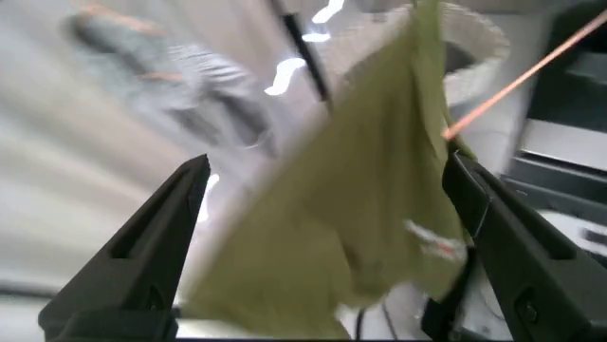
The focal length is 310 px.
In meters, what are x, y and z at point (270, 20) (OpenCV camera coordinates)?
(-0.155, -0.773, 1.549)

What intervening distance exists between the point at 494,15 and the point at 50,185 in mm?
1914

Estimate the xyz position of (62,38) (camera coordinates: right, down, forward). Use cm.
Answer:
(-70.3, -39.6, 89.0)

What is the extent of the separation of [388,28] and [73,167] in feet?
3.889

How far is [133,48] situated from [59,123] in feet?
2.375

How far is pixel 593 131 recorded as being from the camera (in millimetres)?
380

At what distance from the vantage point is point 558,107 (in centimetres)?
40.8

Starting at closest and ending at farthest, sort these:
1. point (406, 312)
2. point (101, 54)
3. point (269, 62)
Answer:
point (101, 54) → point (406, 312) → point (269, 62)

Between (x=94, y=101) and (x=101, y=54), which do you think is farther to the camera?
(x=94, y=101)

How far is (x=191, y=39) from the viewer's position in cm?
122.9

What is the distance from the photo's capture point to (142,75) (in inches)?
19.05

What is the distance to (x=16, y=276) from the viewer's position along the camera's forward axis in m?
0.999

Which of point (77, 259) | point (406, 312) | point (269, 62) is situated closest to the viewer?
point (406, 312)

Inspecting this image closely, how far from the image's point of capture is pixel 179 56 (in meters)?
0.475

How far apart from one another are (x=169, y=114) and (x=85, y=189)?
31.44 inches

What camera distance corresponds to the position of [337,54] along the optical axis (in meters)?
1.101

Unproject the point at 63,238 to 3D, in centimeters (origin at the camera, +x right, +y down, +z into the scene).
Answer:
(-87.5, 24.1, 111.5)

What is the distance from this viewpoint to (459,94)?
895mm

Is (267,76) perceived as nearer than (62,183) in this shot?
No

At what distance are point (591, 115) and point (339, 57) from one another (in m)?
0.833

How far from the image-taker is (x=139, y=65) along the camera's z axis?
47.9 centimetres

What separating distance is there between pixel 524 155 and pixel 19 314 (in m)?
1.527

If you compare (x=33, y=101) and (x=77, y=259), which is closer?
(x=33, y=101)
